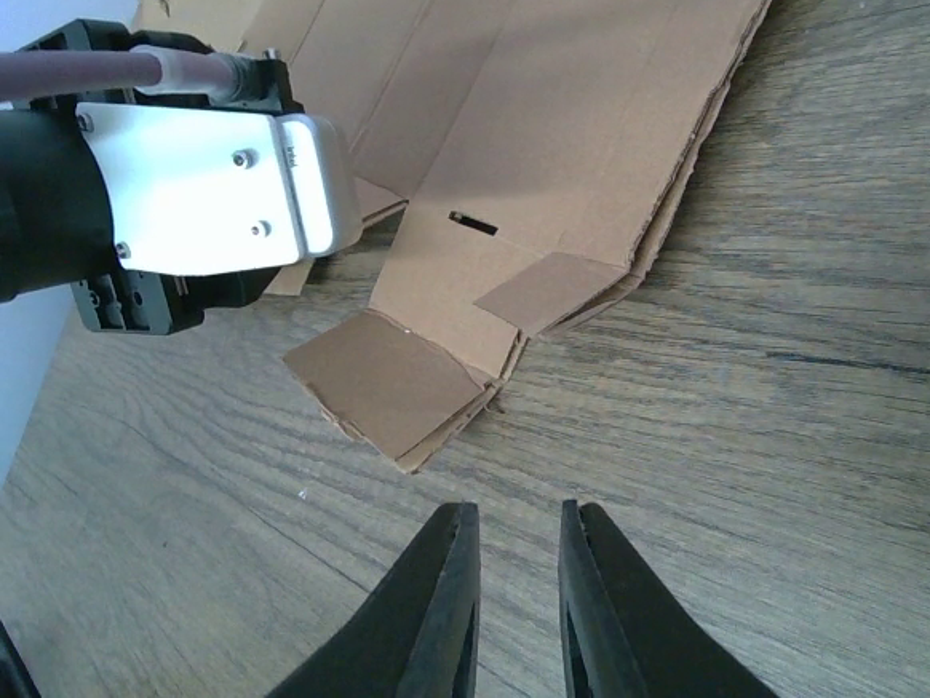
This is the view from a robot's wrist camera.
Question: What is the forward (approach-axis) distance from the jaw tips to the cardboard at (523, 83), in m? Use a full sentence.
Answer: Along the gripper's pointing direction, the cardboard at (523, 83) lies ahead of the fingertips by 0.221 meters.

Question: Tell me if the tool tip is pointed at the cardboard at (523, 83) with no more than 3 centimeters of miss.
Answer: no

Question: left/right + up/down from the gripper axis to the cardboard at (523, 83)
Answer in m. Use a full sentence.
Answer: The alignment correction needed for the cardboard at (523, 83) in the tool frame is 0.002 meters to the right and 0.047 meters up.

